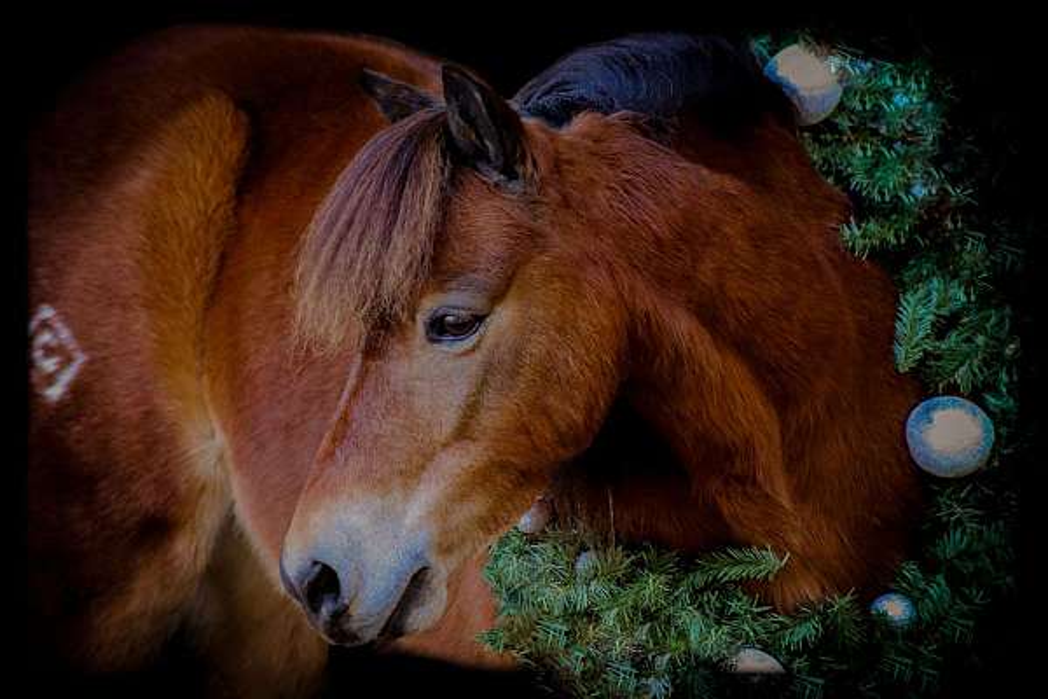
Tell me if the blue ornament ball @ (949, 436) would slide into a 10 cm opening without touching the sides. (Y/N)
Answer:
Y.
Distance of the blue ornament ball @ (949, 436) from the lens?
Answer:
1.181 m from the camera.
